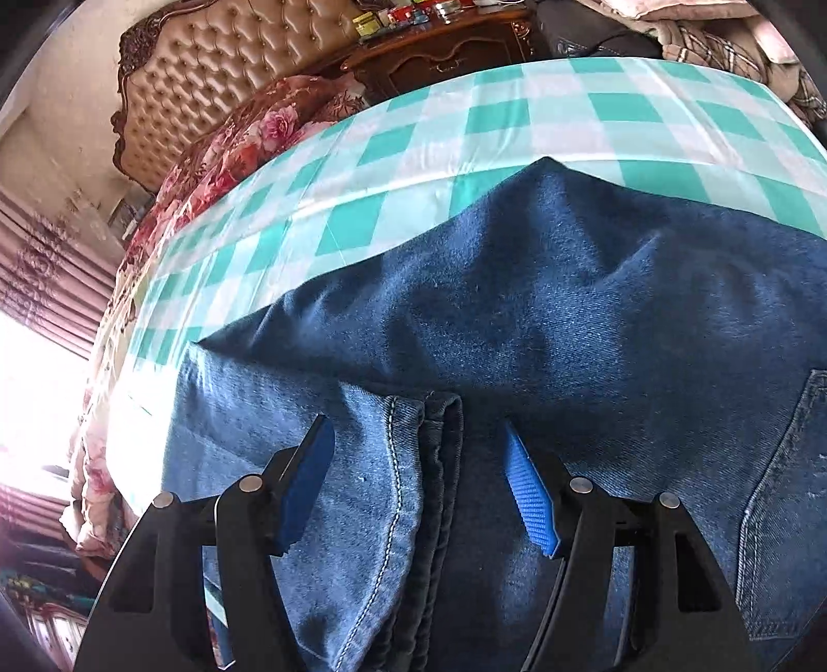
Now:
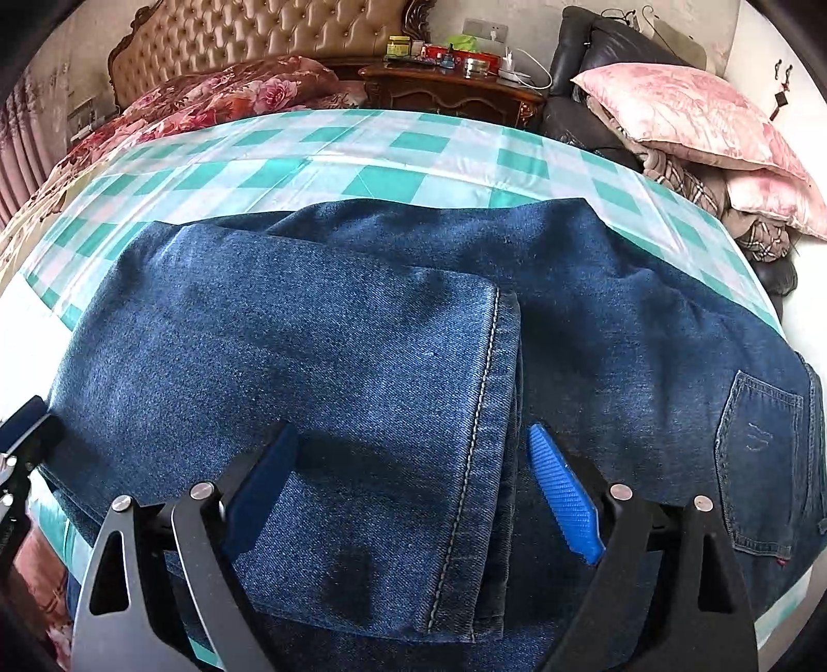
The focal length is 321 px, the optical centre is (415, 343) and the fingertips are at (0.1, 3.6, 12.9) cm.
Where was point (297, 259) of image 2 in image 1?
[266, 391]
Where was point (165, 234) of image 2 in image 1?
[196, 357]
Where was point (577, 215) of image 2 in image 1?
[538, 191]
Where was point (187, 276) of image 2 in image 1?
[213, 399]
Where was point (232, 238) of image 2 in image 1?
[227, 369]
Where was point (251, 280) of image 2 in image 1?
[246, 407]
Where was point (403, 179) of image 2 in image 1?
[365, 211]
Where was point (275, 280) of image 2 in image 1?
[259, 408]
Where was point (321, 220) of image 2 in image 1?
[288, 313]
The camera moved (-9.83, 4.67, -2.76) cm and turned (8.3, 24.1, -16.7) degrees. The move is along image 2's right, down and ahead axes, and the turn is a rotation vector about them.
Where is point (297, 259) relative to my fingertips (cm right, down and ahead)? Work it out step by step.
Same point in image 1: (266, 391)
Lens distortion: small
Corrected for the turn = (266, 391) rotated by (-8.3, -24.1, 16.7) degrees = (17, 379)
Shift in x = 17 - 297 = -280 px
Pixels from centre = 17 - 415 = -398 px
Depth = (focal length * move right - pixels from centre * move ahead) / shift = (321 * (-9.83) - (-398) * (-2.76)) / (-280) = (-3155.43 - 1098.48) / (-280) = -4253.91 / (-280) = 15.2 cm
Right of the camera: about -6.0 cm
Down from the camera: about -4.3 cm
From the fingertips = (right, down, depth) - fingertips = (-6.0, -4.3, 15.2) - (0.1, 3.6, 12.9) = (-6.1, -7.9, 2.3) cm
If I closed now, would that point be between the fingertips? no
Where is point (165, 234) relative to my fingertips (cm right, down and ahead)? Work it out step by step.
Same point in image 1: (196, 357)
Lens distortion: significant, but it mostly cancels in the depth
Corrected for the turn = (196, 357) rotated by (-8.3, -24.1, 16.7) degrees = (-104, 297)
Shift in x = -104 - 165 = -269 px
Pixels from centre = -104 - 415 = -519 px
Depth = (focal length * move right - pixels from centre * move ahead) / shift = (321 * (-9.83) - (-519) * (-2.76)) / (-269) = (-3155.43 - 1432.44) / (-269) = -4587.87 / (-269) = 17.1 cm
Right of the camera: about -18.3 cm
Down from the camera: about -8.0 cm
From the fingertips = (right, down, depth) - fingertips = (-18.3, -8.0, 17.1) - (0.1, 3.6, 12.9) = (-18.4, -11.6, 4.2) cm
If I closed now, would that point be between the fingertips? no
